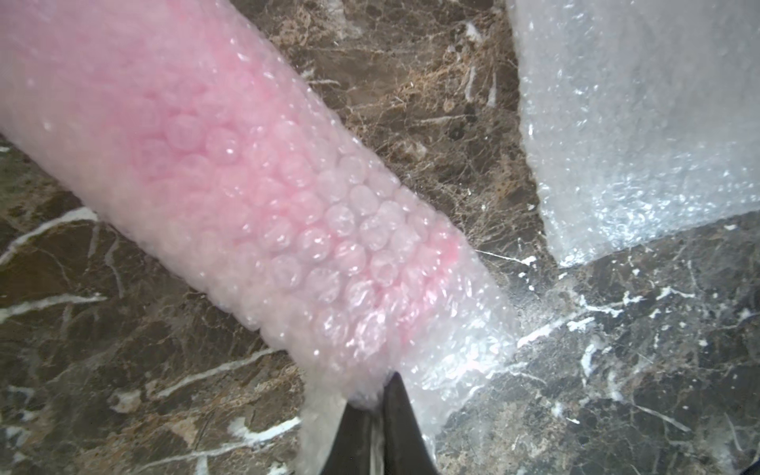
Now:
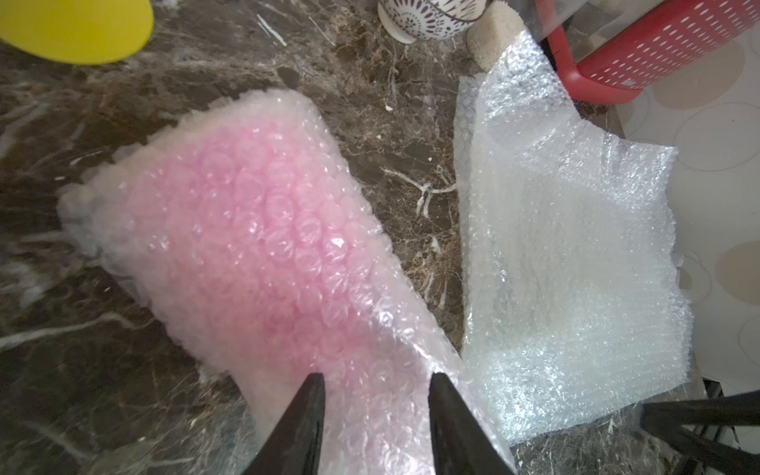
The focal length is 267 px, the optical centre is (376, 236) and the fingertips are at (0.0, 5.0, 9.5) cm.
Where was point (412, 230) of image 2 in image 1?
[436, 22]
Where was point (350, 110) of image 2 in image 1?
out of view
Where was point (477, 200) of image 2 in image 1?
out of view
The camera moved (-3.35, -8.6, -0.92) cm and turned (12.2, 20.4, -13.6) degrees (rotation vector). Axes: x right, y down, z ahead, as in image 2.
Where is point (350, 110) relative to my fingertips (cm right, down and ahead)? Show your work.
Match in image 1: out of view, so can't triangulate
Estimated depth: about 21.8 cm
Right of the camera: about -2.1 cm
Down from the camera: about -9.7 cm
From the fingertips = (right, down, depth) - fingertips = (-2.1, -9.7, 21.8) - (0.0, 5.0, 9.5) = (-2.1, -14.7, 12.3) cm
Would closing now pinch that exact spot? no
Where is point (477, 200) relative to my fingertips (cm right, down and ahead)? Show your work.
Match in image 1: out of view, so can't triangulate
Estimated depth: about 24.9 cm
Right of the camera: about 9.4 cm
Down from the camera: about -3.2 cm
From the fingertips = (right, down, depth) - fingertips = (9.4, -3.2, 24.9) - (0.0, 5.0, 9.5) = (9.4, -8.2, 15.4) cm
Would closing now pinch that exact spot? no
